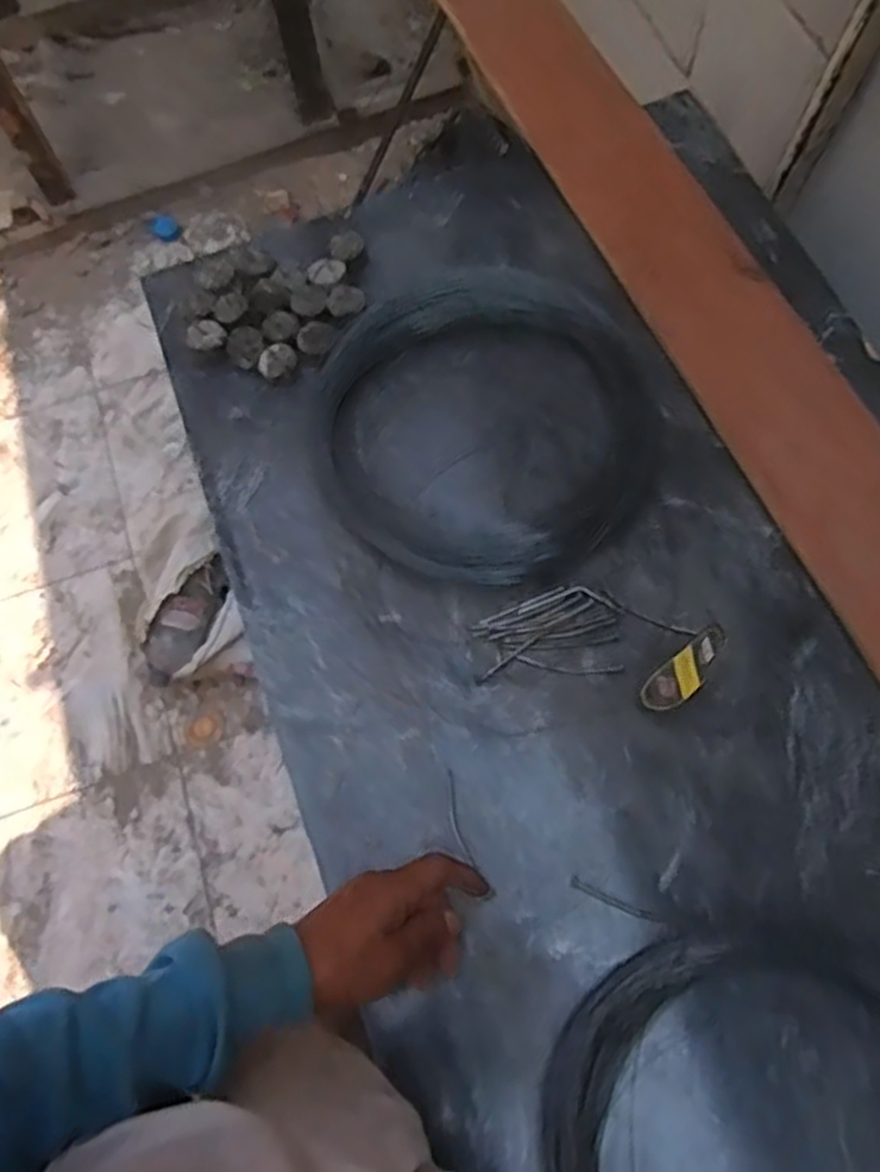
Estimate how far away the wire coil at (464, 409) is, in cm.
75.4
